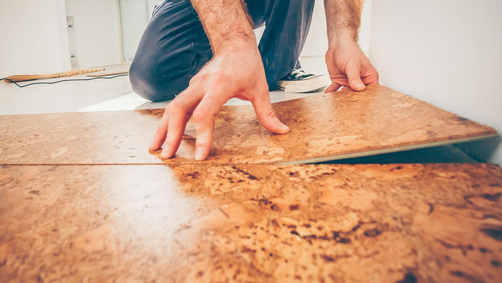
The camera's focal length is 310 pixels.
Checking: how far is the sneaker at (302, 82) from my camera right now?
About 1.079 meters.
